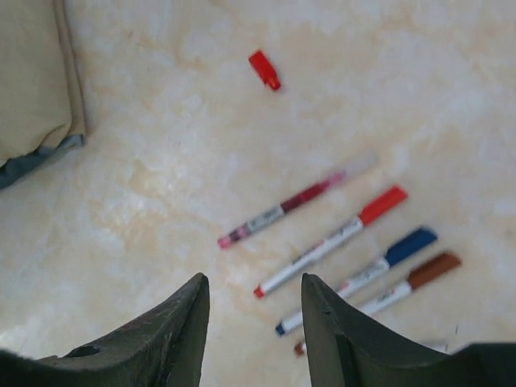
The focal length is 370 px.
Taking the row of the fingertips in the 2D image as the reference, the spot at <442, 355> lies below it.
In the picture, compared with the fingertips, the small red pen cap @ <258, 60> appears higher.
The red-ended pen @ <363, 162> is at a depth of 11.3 inches.
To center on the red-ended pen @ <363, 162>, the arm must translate right.
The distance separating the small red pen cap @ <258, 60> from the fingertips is 8.3 inches.
